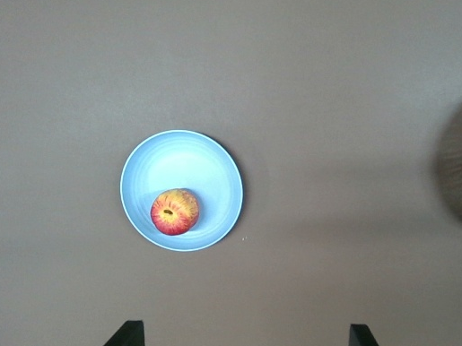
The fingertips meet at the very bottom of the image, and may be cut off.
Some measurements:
**Along the direction of approach, how far does the apple lie ahead of the tips (cm)? Use a full sentence.**
Moving straight along its axis, the tool tip reaches the level of the apple after 37.1 cm.

**How big is the sideways gap from the hand to the apple, and which way (cm)? Use a full sentence.**
With respect to the gripper tips, the lateral displacement of the apple is 13.4 cm left.

**I want to point straight at the apple. In my camera view, up or down? Use a full sentence.**
For the jaws to point directly at the apple, the camera frame direction is up.

